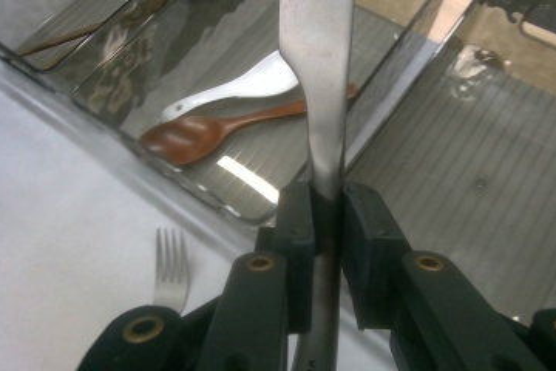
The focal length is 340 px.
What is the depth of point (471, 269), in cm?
23.7
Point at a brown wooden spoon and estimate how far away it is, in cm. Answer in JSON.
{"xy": [184, 139], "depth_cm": 26.1}
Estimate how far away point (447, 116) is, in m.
0.284
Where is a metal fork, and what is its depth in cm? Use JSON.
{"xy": [172, 269], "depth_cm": 24.3}
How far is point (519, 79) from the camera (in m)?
0.296
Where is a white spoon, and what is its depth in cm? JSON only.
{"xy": [267, 81], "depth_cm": 28.3}
